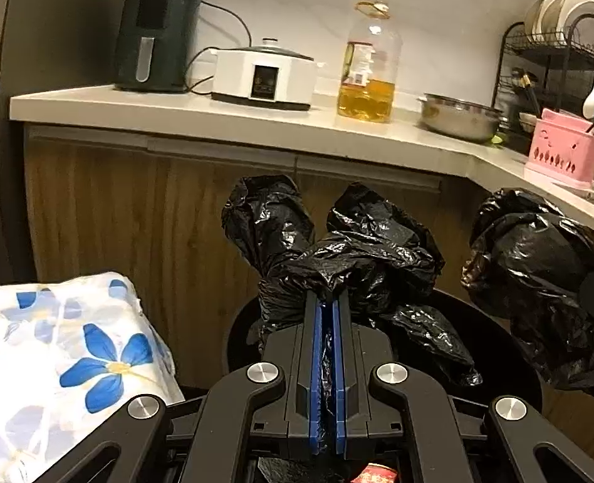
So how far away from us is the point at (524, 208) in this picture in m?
0.15
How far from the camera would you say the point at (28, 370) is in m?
0.25
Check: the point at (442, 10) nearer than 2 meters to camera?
Yes
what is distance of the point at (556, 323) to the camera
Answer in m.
0.13
